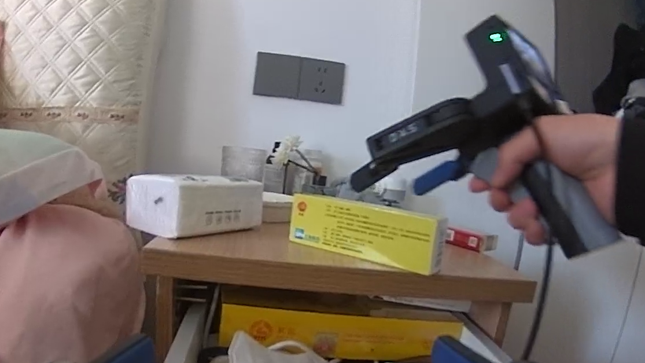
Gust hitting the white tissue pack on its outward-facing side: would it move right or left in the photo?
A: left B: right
B

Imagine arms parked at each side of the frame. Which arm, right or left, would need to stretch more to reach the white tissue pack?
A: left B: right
B

